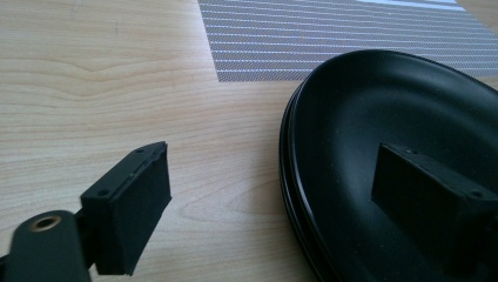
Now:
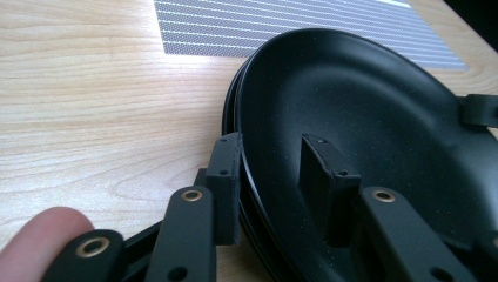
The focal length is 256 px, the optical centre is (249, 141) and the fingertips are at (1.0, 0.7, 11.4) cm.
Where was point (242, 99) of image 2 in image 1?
[295, 122]
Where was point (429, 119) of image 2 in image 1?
[493, 138]
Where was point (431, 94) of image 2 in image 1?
[496, 111]
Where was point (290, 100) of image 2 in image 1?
[340, 123]
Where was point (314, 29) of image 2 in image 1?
[362, 52]
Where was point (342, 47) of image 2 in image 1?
[391, 67]
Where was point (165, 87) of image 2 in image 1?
[220, 114]
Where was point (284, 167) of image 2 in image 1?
[337, 191]
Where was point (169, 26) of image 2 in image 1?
[221, 55]
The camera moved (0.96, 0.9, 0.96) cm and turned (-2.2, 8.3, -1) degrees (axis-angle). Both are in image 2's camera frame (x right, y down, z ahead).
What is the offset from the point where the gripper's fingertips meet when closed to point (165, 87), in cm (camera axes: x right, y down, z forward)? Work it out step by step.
In image 1: (220, 114)
Lens distortion: small
Corrected for the turn = (220, 114) rotated by (2.2, -8.3, 1) degrees = (182, 102)
Shift in x = 182 - 165 = 17 px
Pixels from centre = 182 - 249 = -67 px
Depth = (focal length × move right - pixels from centre × move ahead) / shift = (256 × 0.96 - (-67) × 0.96) / 17 = (245.76 - (-64.32)) / 17 = 310.08 / 17 = 18.2 cm
Right of the camera = (x - centre x) × depth / focal length = (165 - 249) × 18.2 / 256 = -6.0 cm
Down from the camera = (y - centre y) × depth / focal length = (87 - 141) × 18.2 / 256 = -3.8 cm
Offset = (right, down, depth) - fingertips = (-6.0, -3.8, 18.2) - (1.0, 0.7, 11.4) = (-7.0, -4.5, 6.8) cm
If I closed now, would that point be between the fingertips? no
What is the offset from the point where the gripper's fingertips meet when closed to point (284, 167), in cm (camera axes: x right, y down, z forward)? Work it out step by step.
In image 1: (337, 191)
Lens distortion: small
Corrected for the turn = (337, 191) rotated by (2.2, -8.3, 1) degrees = (296, 180)
Shift in y = 180 - 167 = 13 px
Pixels from centre = 180 - 141 = 39 px
Depth = (focal length × move down - pixels from centre × move ahead) / shift = (256 × 0.9 - 39 × 0.96) / 13 = (230.4 - 37.44) / 13 = 192.96 / 13 = 14.8 cm
Right of the camera = (x - centre x) × depth / focal length = (284 - 249) × 14.8 / 256 = 2.0 cm
Down from the camera = (y - centre y) × depth / focal length = (167 - 141) × 14.8 / 256 = 1.5 cm
Offset = (right, down, depth) - fingertips = (2.0, 1.5, 14.8) - (1.0, 0.7, 11.4) = (1.0, 0.8, 3.4) cm
If I closed now, would that point be between the fingertips? no
